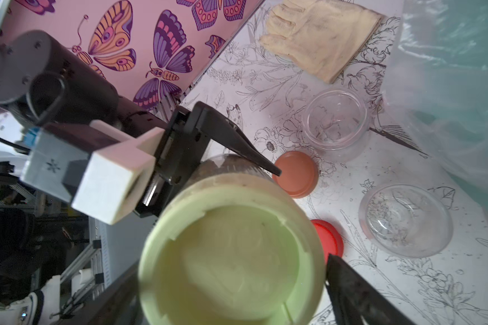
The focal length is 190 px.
Q1. Depth relative to the camera, the pale green lid located at (232, 266) vs the brown lid located at (296, 173): closer or farther?
A1. closer

Q2. Are the gripper's fingertips right or left of the red lid located at (327, 240) from this viewpoint?
A2. left

Q3. What depth direction, closer to the camera or farther from it, takes the pale green lid located at (232, 266) to the red lid located at (327, 240)?
A3. farther

Q4. Compared to the pale green lid located at (232, 266), which way vertically is the brown lid located at (296, 173) in the image, down or up?
A4. up

Q5. Where the red lid located at (327, 240) is the reference, is the pale green lid located at (232, 266) right or left of it in the photo?
A5. left

Q6. is the robot's hand on the left or right of the brown lid located at (296, 173) in this shot?
A6. left

Q7. If the brown lid located at (296, 173) were slid to the red lid located at (327, 240), which way would it move in the image, down or up?
A7. down

